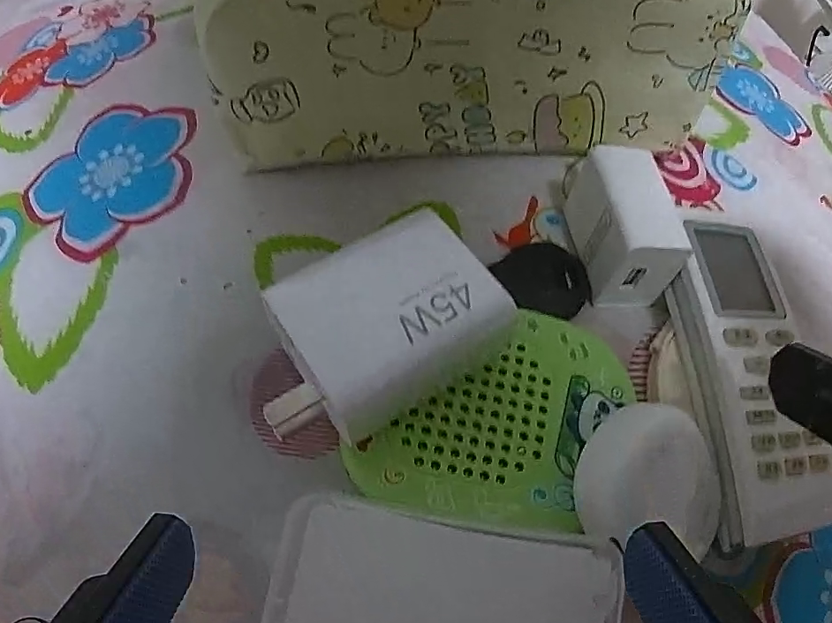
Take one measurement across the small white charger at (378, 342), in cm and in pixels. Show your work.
True size ≈ 4.7 cm
Edges: (323, 258), (416, 401)
Apparent size = sqrt((416 - 323)^2 + (401 - 258)^2) = 171 px
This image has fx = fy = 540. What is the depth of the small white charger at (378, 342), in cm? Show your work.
Distance = focal length * true size / apparent size = 540 * 4.7 / 171 = 14.8 cm
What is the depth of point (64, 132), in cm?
21.6
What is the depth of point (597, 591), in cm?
11.8
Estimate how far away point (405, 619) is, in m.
0.113
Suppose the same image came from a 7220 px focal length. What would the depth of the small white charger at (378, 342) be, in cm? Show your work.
Distance = focal length * true size / apparent size = 7220 * 4.7 / 171 = 198.4 cm
